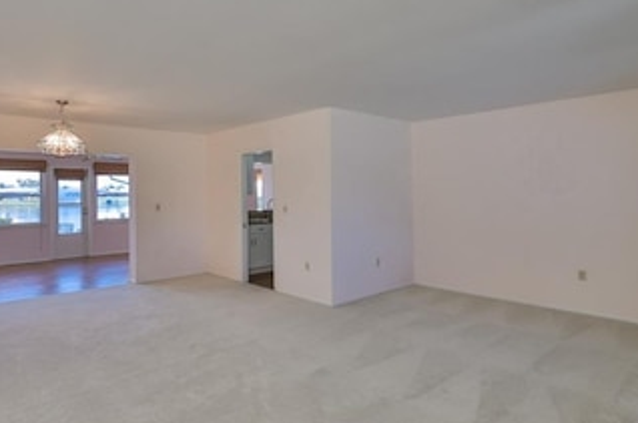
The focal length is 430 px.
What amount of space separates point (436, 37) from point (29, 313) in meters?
4.80

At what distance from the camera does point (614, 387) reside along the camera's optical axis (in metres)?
3.40

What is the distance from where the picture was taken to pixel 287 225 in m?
5.63

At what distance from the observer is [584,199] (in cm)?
525

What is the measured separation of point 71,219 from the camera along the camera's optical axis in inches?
323

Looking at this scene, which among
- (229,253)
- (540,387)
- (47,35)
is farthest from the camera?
(229,253)

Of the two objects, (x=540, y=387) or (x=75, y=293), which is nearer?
(x=540, y=387)

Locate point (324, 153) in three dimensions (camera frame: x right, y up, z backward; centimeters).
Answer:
(-5, 72, -514)

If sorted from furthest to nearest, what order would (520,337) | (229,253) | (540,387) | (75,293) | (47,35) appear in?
1. (229,253)
2. (75,293)
3. (520,337)
4. (540,387)
5. (47,35)

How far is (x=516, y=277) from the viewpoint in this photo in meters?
5.76

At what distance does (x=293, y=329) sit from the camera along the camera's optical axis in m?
4.24

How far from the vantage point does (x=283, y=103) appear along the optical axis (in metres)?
4.71

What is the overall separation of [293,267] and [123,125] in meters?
3.14

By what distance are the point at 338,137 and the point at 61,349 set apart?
3.66 metres

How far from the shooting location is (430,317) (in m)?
4.88

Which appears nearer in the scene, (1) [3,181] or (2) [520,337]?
(2) [520,337]

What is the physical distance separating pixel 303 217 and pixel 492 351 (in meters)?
2.43

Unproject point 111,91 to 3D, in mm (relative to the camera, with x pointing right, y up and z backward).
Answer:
(-2048, 1176, -3731)

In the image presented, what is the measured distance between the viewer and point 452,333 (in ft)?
14.4

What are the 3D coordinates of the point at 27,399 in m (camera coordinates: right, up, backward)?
(-1.92, -1.22, -2.50)

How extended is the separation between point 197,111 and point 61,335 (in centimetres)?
285

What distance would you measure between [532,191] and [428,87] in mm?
2054
